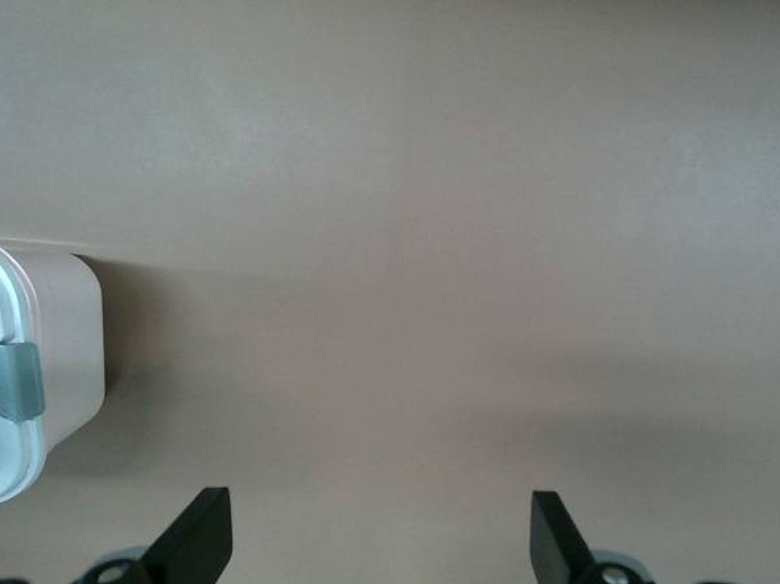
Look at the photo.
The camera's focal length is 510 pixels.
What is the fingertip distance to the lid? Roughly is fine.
Looks like 41 cm.
